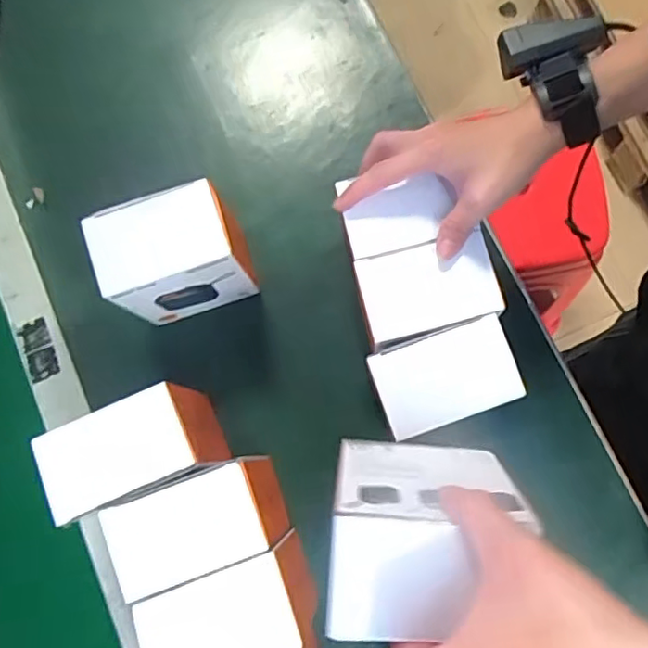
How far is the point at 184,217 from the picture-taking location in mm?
449

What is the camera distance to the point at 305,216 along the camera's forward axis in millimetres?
570

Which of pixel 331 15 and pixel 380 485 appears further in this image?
pixel 331 15

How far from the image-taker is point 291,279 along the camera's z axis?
0.58m

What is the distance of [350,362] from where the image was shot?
59.6cm

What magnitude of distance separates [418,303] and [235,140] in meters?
0.27

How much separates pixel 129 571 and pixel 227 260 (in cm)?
22.2

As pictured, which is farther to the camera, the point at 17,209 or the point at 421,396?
the point at 17,209

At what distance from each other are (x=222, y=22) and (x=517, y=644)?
0.60 metres

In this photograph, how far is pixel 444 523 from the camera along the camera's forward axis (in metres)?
0.28

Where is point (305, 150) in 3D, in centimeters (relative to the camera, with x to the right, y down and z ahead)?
(-1.7, -16.8, 57.3)

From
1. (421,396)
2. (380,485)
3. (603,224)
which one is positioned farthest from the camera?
(603,224)

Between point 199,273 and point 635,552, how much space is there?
432 mm

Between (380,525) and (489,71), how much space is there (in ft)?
4.62

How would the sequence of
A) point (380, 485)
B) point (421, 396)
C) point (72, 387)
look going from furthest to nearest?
point (72, 387) > point (421, 396) > point (380, 485)

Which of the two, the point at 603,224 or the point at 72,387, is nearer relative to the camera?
the point at 72,387

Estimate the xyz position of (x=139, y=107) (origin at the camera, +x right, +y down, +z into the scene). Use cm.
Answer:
(-18.0, -21.5, 60.2)

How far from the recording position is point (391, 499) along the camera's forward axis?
0.30 meters

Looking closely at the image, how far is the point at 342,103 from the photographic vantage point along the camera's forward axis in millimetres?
576

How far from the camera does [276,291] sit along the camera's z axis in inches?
22.97

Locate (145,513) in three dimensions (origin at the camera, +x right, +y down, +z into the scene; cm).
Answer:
(-11.9, 12.7, 41.2)

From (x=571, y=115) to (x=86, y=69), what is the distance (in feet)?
1.57

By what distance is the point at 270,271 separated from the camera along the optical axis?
22.78 inches
